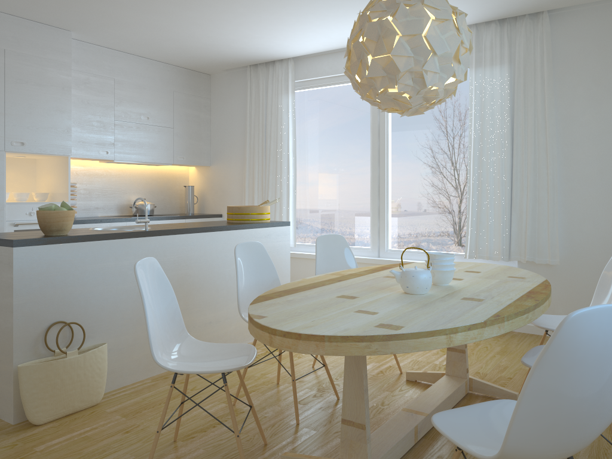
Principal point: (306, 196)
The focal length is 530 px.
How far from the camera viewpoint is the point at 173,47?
5.44 m

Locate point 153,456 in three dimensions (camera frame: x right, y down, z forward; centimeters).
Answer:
(-68, 117, 238)

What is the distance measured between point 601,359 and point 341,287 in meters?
1.37

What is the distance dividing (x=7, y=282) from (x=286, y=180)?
11.5ft

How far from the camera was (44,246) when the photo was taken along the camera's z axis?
2.85 metres

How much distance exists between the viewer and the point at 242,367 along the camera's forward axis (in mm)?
2162

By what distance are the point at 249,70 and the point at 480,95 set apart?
2736mm

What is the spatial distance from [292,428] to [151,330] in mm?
976

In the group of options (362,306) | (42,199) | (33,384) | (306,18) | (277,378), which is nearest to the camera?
(362,306)

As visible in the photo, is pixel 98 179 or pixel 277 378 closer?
pixel 277 378

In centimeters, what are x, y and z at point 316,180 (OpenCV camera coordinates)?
(12, -18, 587)

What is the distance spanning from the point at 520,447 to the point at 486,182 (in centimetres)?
353

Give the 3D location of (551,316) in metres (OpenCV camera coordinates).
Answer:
(1.44, 0.70, 3.10)

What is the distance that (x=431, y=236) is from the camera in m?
5.12

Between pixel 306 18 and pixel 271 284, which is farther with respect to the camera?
pixel 306 18

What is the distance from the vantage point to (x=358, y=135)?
18.3 ft

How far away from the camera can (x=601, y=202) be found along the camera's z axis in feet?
13.8

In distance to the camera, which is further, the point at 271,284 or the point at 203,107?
the point at 203,107

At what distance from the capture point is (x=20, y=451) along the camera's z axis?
2432 mm

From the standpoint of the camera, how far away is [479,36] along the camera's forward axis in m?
4.73

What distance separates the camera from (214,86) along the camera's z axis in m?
6.63

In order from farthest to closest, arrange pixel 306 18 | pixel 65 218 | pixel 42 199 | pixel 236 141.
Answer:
pixel 236 141 > pixel 42 199 > pixel 306 18 > pixel 65 218

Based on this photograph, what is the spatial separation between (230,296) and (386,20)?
96.7 inches
